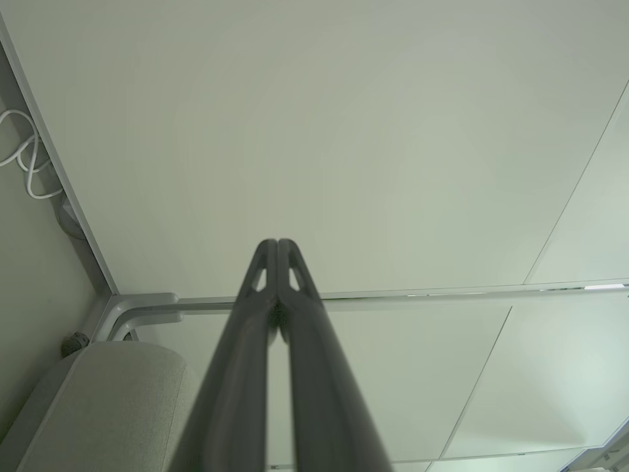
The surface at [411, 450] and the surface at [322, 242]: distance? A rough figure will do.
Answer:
~1229 millimeters
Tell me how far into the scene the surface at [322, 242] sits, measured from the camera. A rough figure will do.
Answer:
~813 millimeters
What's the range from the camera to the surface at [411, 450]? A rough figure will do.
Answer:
~1480 millimeters
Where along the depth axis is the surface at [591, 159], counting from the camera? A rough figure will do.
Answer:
~729 millimeters
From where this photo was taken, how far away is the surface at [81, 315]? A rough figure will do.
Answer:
~797 millimeters
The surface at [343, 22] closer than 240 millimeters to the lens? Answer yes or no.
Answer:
no
